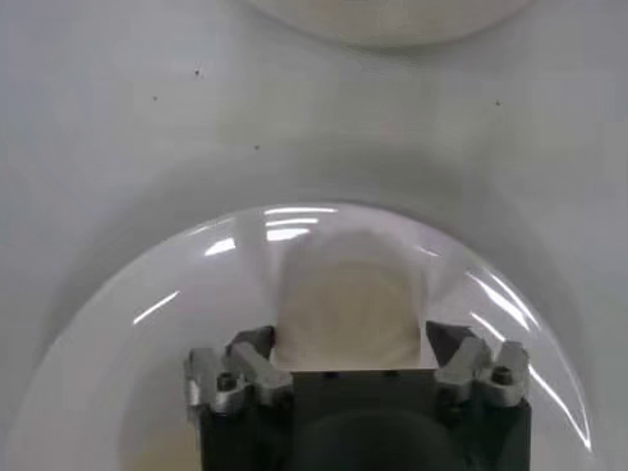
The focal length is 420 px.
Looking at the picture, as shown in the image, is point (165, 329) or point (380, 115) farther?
point (380, 115)

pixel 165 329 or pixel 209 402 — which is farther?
pixel 165 329

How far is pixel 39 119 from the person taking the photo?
0.880ft

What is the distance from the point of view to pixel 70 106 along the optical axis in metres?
0.268

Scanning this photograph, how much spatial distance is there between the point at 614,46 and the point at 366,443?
29.7 centimetres

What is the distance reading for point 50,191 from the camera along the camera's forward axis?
264 mm

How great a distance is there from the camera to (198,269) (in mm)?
233

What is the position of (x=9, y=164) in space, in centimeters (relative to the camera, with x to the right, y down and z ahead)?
(-18.4, -4.3, 26.6)

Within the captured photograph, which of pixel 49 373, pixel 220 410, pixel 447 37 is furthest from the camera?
pixel 447 37

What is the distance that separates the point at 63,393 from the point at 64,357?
0.064 ft

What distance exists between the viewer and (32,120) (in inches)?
10.57

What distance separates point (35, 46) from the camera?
0.894 ft

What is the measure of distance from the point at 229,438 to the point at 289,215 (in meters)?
0.122

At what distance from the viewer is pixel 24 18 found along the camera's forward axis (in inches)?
10.81

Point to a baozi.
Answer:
[351, 309]

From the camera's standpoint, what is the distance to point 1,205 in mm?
264

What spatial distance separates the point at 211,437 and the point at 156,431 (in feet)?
0.418

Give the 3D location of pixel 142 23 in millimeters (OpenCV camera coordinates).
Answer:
(-107, -133, 272)
